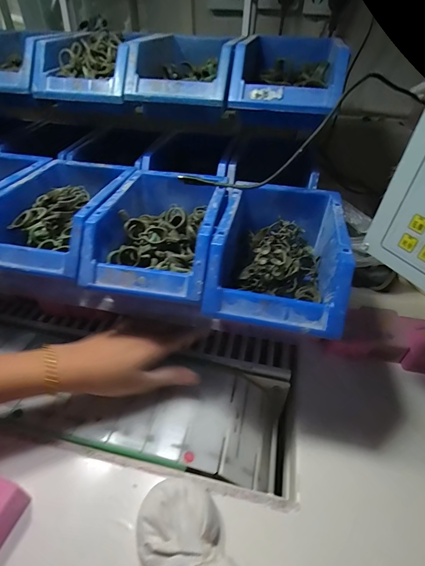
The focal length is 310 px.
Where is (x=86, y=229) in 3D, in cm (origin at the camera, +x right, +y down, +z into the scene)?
(-11.9, -5.1, 29.5)

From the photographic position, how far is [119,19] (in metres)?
0.872

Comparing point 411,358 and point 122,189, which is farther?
point 411,358

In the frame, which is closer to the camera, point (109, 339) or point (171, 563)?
point (171, 563)

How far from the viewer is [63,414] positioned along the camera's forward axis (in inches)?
13.14

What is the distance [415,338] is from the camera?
0.398m

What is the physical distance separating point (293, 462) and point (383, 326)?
0.215 metres

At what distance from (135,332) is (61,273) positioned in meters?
0.094

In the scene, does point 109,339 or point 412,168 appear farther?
point 109,339

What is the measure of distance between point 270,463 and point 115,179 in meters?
0.361

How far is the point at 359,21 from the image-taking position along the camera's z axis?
22.57 inches

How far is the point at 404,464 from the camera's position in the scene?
0.318 m

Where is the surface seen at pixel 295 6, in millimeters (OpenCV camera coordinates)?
(158, -525, 591)

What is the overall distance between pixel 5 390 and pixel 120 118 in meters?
0.393

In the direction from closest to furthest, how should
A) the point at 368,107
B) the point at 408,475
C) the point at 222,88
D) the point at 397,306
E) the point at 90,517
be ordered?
the point at 90,517 → the point at 408,475 → the point at 222,88 → the point at 397,306 → the point at 368,107

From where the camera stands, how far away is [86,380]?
0.306 metres

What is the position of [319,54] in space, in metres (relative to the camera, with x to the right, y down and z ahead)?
(0.157, -0.335, 0.456)

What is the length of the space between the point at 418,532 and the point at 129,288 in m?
0.345

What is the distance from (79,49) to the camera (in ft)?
1.360

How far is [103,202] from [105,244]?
47 millimetres

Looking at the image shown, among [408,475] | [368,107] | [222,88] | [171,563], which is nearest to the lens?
[171,563]

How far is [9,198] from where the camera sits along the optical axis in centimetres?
35.1

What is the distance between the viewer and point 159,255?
0.329m
